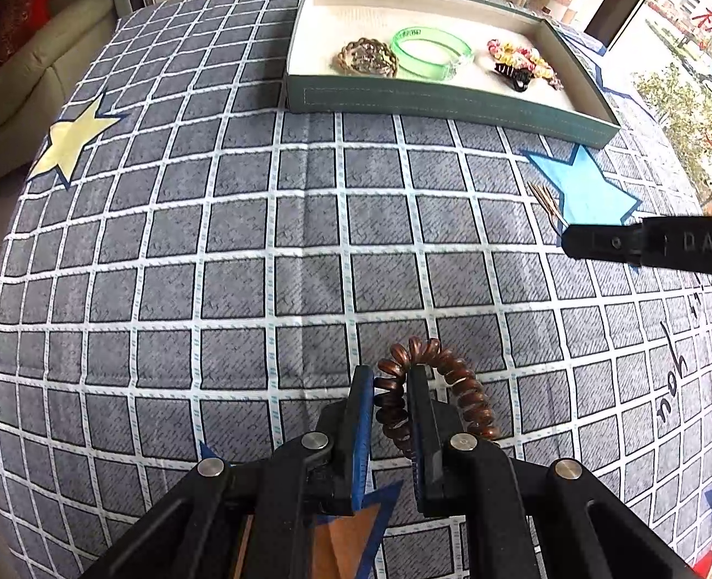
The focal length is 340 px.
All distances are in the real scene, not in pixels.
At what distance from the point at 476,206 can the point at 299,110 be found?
0.144m

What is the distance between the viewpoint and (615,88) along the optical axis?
0.972ft

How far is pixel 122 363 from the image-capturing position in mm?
160

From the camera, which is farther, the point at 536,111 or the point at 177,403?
the point at 536,111

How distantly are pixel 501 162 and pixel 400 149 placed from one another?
77 millimetres

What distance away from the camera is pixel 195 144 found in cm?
21.0

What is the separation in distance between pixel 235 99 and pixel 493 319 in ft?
0.813

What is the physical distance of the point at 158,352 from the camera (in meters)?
0.164

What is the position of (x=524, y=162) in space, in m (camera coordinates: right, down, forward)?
(0.127, -0.099, 0.224)

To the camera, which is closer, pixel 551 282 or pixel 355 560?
pixel 355 560

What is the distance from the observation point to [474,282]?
189mm

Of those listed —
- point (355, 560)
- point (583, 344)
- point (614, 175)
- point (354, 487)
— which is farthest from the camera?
point (614, 175)

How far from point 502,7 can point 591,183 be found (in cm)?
25.8

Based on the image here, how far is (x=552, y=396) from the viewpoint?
16.8cm

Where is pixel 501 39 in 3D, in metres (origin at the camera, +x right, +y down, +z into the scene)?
(0.160, -0.291, 0.287)

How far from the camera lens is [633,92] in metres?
0.307

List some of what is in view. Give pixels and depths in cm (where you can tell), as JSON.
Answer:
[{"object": "brown curly hair tie", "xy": [436, 391]}, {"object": "checked cloth", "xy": [222, 242], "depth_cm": 18.7}]

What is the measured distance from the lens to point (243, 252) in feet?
0.610
